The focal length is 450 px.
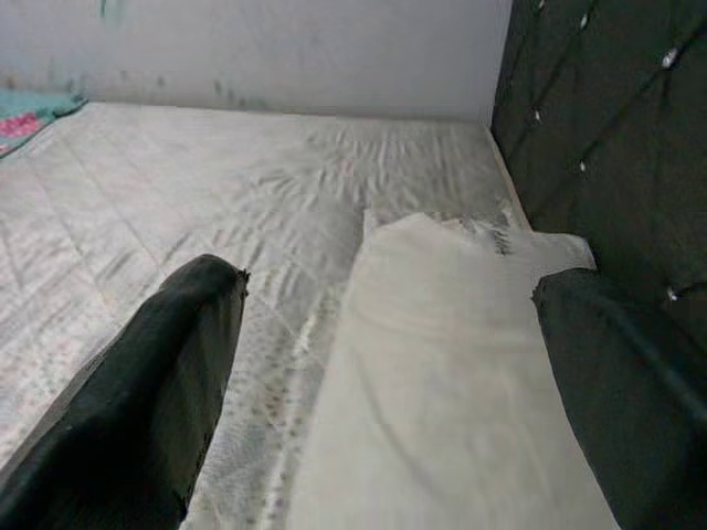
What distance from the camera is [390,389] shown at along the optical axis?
38.0cm

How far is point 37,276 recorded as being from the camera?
726mm

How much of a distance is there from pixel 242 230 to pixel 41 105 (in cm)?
97.3

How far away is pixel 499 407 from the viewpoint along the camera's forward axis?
34.7 cm

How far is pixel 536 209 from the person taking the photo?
83.7 centimetres

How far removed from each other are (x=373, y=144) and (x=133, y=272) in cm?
69.2

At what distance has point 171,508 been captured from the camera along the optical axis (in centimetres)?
6.9

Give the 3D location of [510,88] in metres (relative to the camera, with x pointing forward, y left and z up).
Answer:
(1.088, -0.380, 0.418)

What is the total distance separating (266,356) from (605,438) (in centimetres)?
56.1

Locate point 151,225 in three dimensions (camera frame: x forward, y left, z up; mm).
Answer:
(851, 383, 67)

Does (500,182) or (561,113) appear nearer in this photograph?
(561,113)

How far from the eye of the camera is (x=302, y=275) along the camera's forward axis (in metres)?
0.745

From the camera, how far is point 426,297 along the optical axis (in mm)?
472

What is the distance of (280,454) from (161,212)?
1.920 feet

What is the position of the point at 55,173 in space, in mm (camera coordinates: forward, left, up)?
(1024, 680, 199)

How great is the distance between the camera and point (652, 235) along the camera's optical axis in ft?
1.544

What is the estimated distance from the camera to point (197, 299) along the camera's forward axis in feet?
0.255

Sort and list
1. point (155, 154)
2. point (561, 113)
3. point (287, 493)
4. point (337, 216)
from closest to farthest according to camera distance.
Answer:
1. point (287, 493)
2. point (561, 113)
3. point (337, 216)
4. point (155, 154)

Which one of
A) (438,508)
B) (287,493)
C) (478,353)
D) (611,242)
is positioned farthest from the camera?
(611,242)

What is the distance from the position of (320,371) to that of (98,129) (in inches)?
41.81

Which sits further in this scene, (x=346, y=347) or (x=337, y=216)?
(x=337, y=216)

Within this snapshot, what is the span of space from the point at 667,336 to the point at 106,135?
139.8 centimetres

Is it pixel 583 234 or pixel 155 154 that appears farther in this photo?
pixel 155 154
